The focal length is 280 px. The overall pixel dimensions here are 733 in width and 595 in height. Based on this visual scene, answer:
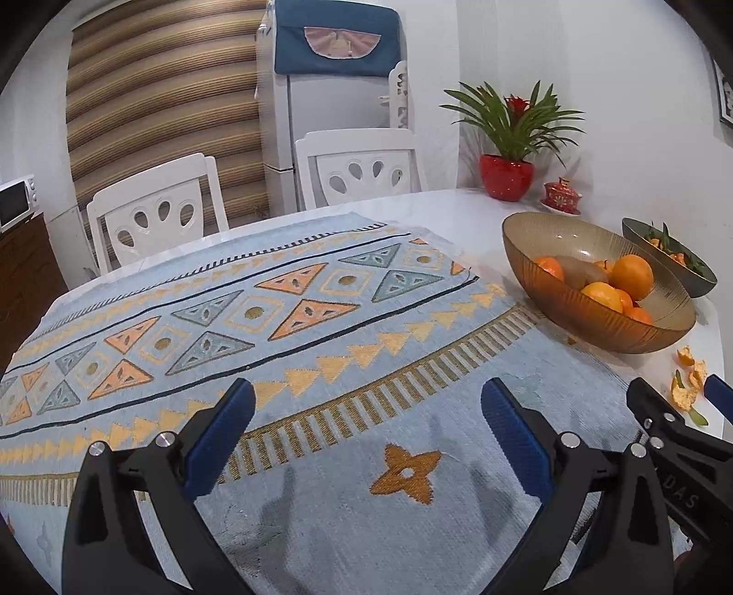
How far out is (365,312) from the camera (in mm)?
256

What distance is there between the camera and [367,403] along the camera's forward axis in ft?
0.592

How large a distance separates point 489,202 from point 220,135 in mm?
1526

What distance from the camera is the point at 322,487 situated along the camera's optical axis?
0.132 meters

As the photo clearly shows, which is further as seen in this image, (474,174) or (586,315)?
(474,174)

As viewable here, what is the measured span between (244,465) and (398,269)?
248mm

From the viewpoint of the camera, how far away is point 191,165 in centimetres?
52.4

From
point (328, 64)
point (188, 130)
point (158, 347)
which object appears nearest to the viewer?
point (158, 347)

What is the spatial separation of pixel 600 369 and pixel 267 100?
1375mm

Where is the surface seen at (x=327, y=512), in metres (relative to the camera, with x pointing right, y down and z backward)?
(-0.021, 0.111, -0.119)

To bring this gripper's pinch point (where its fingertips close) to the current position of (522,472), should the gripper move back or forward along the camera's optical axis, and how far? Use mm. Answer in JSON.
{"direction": "back", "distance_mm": 61}

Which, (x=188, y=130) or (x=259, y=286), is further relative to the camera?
(x=188, y=130)

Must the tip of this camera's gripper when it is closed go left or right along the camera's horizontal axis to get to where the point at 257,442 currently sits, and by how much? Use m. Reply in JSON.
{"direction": "left", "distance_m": 0.069}

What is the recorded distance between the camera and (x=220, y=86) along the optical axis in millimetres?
1115

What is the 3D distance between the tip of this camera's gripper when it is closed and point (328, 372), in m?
0.080

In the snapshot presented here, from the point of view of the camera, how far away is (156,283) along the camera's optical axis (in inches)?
12.62

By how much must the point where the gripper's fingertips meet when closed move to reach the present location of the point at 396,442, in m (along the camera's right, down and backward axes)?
(0.018, 0.049, -0.025)

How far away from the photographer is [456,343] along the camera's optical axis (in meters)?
0.221

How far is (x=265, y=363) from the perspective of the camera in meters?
0.210

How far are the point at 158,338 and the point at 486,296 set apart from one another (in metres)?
0.335

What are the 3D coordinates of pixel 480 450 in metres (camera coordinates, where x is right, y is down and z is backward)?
(0.068, 0.089, -0.144)

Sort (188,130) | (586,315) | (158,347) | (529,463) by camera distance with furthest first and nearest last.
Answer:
(188,130), (158,347), (586,315), (529,463)

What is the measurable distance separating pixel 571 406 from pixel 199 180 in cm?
78.2

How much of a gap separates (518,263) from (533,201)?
2.028 ft

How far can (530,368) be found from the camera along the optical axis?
7.56 inches

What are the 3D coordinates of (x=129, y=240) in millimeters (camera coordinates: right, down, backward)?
(-592, -157, -507)

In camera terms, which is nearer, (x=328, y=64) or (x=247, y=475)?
(x=247, y=475)
